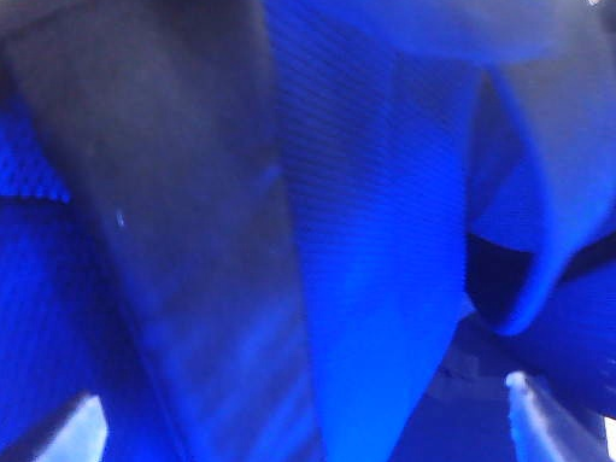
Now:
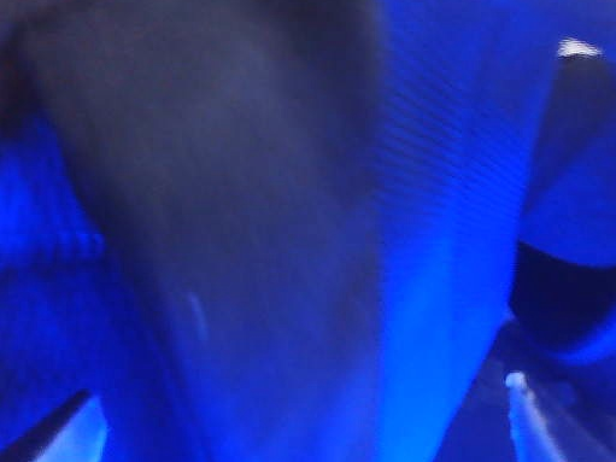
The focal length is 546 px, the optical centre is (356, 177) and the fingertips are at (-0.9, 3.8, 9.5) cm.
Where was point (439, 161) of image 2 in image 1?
[363, 151]
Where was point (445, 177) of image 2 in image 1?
[373, 167]
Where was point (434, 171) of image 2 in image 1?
[359, 161]
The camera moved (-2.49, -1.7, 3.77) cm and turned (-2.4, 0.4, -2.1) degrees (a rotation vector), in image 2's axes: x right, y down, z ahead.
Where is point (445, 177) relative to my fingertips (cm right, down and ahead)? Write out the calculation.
Same point in image 1: (373, 167)
Lens distortion: small
Corrected for the turn = (373, 167) rotated by (2.4, -0.4, 2.1) degrees = (370, 145)
Shift in x = 370 - 445 = -75 px
Pixels from centre = 370 - 356 = 14 px
Depth = (focal length * move right - pixels from centre * move ahead) / shift = (546 * (-2.49) - 14 * 3.77) / (-75) = (-1359.54 - 52.78) / (-75) = -1412.32 / (-75) = 18.8 cm
Right of the camera = (x - centre x) * depth / focal length = (445 - 356) * 18.8 / 546 = 3.1 cm
Down from the camera = (y - centre y) * depth / focal length = (177 - 177) * 18.8 / 546 = 0.0 cm
Offset = (right, down, depth) - fingertips = (3.1, 0.0, 18.8) - (-0.9, 3.8, 9.5) = (4.0, -3.8, 9.3) cm
Between the fingers? no
